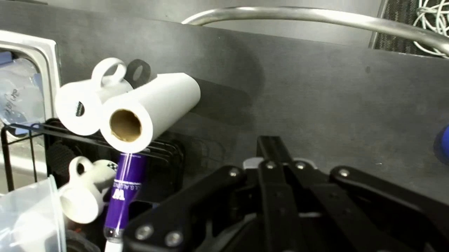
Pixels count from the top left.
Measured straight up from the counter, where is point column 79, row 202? ~124 millimetres
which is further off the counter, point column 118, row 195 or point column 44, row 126 point column 118, row 195
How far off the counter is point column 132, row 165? ~87 millimetres
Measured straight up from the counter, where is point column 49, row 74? ~0 millimetres
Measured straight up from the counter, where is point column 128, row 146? ~200 millimetres
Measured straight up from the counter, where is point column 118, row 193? ~113 millimetres
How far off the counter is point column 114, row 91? ~56 millimetres
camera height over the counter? ~461 millimetres
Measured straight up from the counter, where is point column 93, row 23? ~0 millimetres
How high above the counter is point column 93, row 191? ~114 millimetres
